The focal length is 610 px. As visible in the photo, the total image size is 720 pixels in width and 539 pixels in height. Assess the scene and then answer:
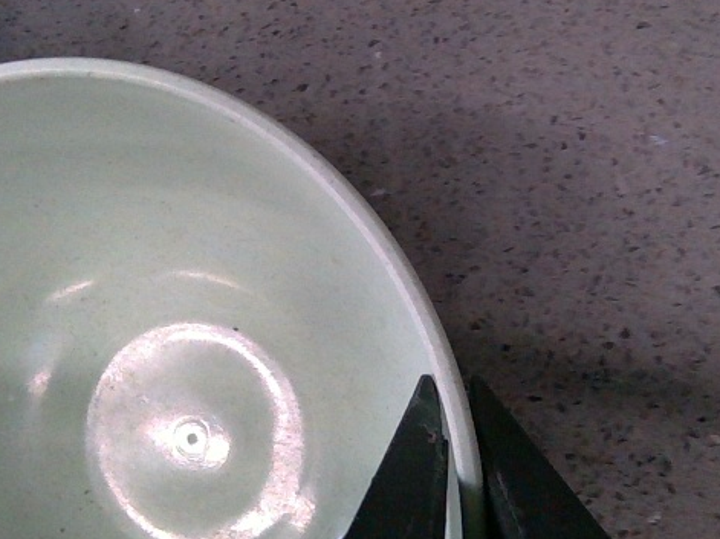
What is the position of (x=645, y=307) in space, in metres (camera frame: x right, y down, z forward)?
(0.071, 0.010, 0.149)

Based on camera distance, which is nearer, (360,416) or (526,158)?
(360,416)

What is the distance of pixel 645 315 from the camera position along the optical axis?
149mm

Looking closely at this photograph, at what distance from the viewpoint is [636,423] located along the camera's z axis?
142 mm

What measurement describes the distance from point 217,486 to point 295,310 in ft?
0.14

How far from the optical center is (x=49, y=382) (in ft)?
0.46

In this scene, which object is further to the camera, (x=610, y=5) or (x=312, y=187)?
(x=610, y=5)

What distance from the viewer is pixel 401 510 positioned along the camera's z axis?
0.229ft

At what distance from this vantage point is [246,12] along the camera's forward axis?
0.19 metres

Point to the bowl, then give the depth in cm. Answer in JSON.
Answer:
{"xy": [124, 373], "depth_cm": 14.1}

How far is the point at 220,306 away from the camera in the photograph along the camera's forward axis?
13.7 centimetres

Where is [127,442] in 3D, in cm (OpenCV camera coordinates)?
(-5.2, 3.9, 13.9)

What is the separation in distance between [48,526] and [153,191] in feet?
0.26

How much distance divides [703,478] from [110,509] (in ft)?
0.44

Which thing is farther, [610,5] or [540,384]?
[610,5]

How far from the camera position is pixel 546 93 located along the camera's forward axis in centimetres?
16.9

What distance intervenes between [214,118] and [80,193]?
0.167 ft

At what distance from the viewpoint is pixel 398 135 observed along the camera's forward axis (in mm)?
171
